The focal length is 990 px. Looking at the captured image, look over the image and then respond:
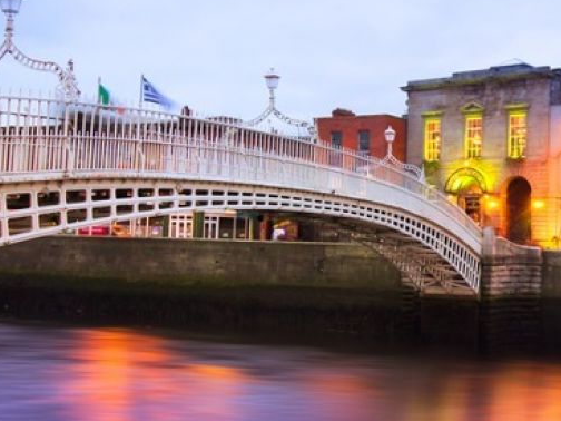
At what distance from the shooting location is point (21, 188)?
491 inches

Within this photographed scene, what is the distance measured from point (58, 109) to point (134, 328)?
15.3m

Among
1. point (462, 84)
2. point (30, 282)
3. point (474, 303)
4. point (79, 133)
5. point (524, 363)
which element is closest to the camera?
point (79, 133)

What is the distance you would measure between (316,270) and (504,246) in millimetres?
5305

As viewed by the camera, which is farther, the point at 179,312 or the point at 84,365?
the point at 179,312

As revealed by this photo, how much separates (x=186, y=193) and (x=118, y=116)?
5072 mm

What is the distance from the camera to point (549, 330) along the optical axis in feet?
87.2

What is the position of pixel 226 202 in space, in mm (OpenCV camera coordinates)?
(-913, -141, 16620)

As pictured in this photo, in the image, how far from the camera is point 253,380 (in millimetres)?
18871

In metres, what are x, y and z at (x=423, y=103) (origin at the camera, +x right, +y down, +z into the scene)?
(6.00, -4.52, 41.66)

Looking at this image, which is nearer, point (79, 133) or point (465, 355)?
point (79, 133)

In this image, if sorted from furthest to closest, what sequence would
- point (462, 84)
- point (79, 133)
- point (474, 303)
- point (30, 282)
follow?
point (462, 84)
point (30, 282)
point (474, 303)
point (79, 133)

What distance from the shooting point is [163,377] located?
743 inches

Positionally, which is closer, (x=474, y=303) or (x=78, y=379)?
(x=78, y=379)

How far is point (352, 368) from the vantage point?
21.1m

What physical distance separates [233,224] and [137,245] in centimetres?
1304

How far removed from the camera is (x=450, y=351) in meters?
24.9

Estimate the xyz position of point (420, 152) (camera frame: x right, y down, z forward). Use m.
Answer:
(5.88, -2.46, 41.76)

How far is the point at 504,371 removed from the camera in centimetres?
2154

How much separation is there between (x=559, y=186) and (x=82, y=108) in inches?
1098

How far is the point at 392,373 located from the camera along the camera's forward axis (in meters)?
20.7

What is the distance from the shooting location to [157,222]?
4236 centimetres

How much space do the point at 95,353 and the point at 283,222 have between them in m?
22.3
